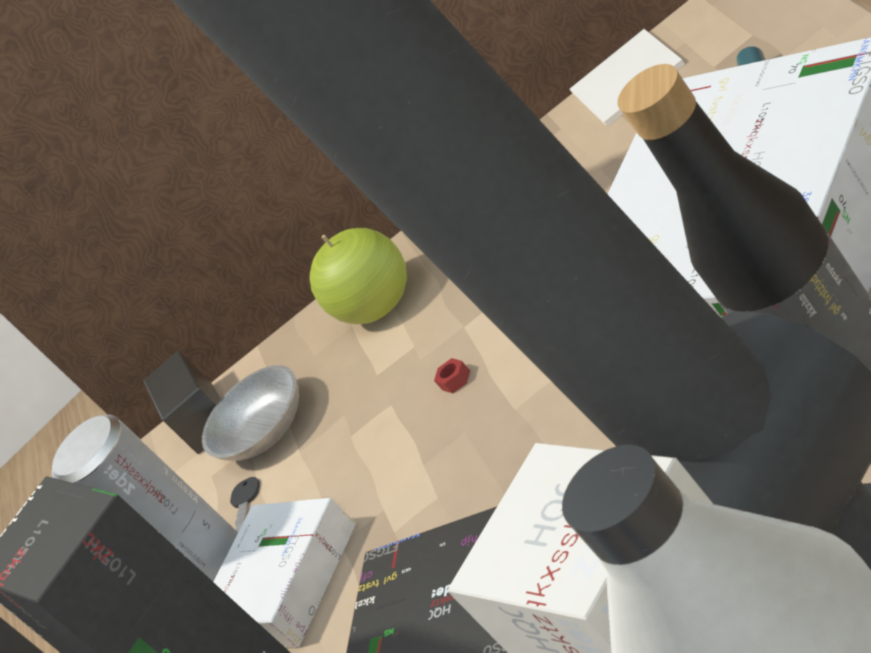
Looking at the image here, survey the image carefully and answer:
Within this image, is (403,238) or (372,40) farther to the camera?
(403,238)

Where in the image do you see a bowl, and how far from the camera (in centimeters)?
(252, 414), 125.8 centimeters

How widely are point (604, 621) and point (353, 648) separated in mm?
394

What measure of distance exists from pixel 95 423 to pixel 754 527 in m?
0.648

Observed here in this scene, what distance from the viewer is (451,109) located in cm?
64.7

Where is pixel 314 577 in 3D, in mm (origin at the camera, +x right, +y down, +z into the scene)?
(-72, 149, 1075)

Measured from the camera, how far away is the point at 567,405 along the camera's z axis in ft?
3.495

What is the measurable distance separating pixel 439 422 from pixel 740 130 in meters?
0.260

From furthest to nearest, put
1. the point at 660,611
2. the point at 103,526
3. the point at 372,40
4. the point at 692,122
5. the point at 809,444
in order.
the point at 103,526 → the point at 692,122 → the point at 809,444 → the point at 372,40 → the point at 660,611

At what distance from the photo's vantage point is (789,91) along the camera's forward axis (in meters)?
1.037

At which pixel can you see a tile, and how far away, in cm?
(619, 72), 127.8 cm

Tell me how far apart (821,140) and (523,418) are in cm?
24.1

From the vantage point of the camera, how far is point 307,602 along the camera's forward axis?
106.8cm

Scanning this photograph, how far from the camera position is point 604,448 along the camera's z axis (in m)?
1.020

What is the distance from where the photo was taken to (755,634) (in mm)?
505

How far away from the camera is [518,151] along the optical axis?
2.174 feet

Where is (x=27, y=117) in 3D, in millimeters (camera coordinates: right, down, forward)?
(-290, -148, 1287)

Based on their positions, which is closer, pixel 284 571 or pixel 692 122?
pixel 692 122

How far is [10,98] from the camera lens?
1277 mm
